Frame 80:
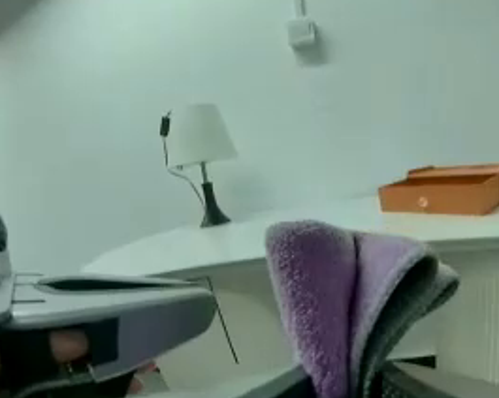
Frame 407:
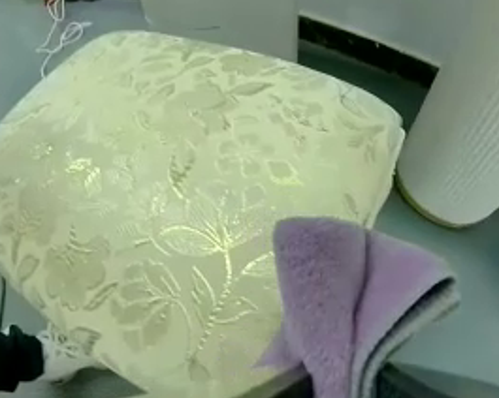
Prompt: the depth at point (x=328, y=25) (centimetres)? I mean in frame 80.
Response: Point (x=328, y=25) is at a depth of 85.1 centimetres.

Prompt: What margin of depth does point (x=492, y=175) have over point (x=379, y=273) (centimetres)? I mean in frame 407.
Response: The depth of point (x=492, y=175) exceeds that of point (x=379, y=273) by 28.9 centimetres.

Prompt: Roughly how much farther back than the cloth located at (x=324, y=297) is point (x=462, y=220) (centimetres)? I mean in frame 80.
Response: From the viewpoint, point (x=462, y=220) is farther than the cloth located at (x=324, y=297) by approximately 29.2 centimetres.

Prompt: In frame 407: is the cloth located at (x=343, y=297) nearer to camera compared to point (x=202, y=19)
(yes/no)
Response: yes

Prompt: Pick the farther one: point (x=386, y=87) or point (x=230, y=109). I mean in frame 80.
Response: As for point (x=386, y=87) and point (x=230, y=109), the farther away is point (x=230, y=109).

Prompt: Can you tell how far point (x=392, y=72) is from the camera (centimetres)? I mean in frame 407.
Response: From where the picture was taken, point (x=392, y=72) is about 85.0 centimetres away.

